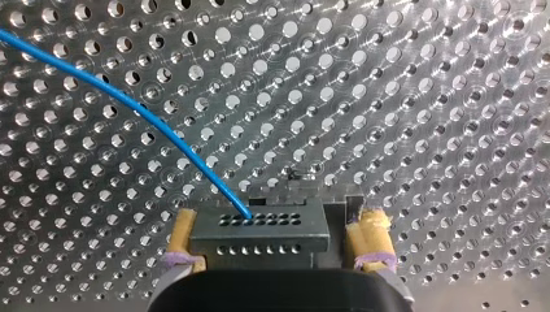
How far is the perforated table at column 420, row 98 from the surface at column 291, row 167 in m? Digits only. 0.107
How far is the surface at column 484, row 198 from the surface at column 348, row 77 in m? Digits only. 0.146
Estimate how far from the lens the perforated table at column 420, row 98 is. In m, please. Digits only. 0.279
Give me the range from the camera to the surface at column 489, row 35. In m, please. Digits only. 0.258
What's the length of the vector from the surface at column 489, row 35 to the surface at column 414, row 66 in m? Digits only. 0.050
